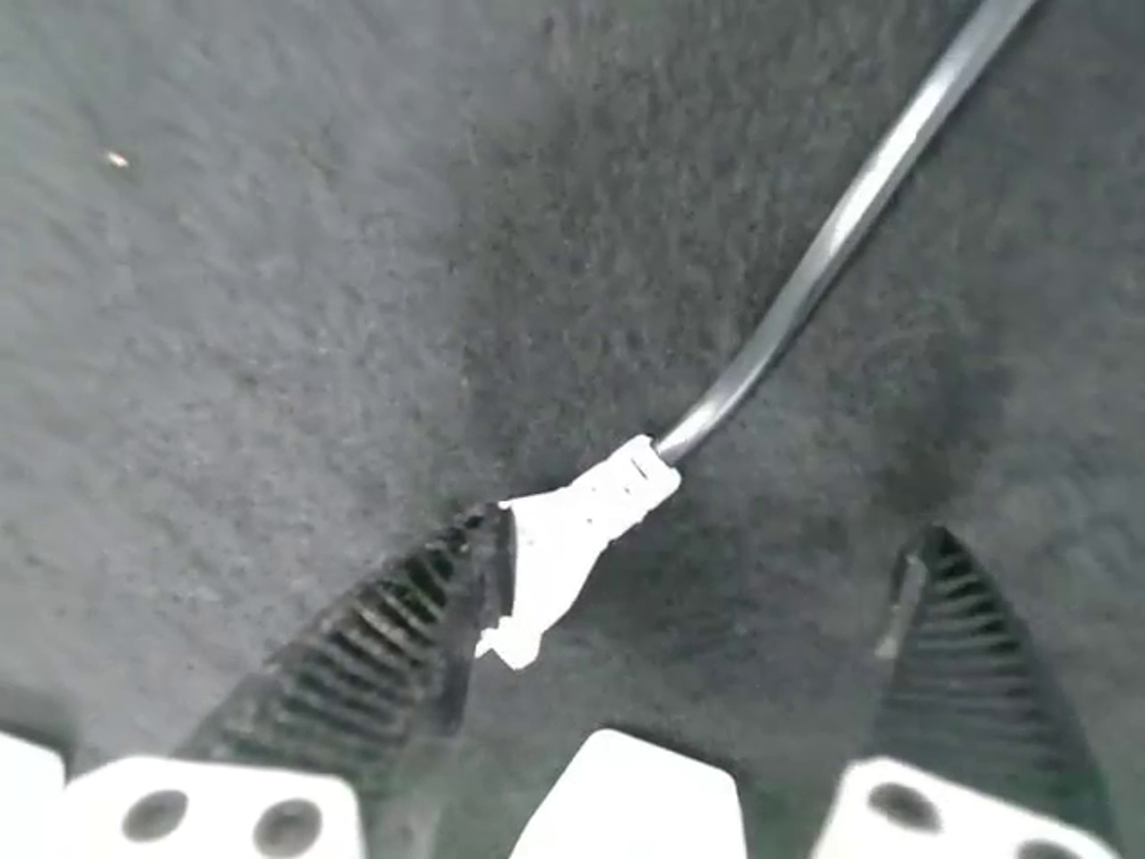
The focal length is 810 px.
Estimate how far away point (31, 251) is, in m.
0.113
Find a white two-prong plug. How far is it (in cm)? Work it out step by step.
Pixel: (568, 535)
Edges: (507, 501), (590, 571)
Size in the image = √((590 - 507)² + (571 - 501)²) = 109 px
Real size ≈ 1.8 cm
Distance from the camera = focal length × real size / size in the image = 810 × 1.8 / 109 = 13.4 cm
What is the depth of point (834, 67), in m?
0.095
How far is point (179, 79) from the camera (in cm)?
10.0
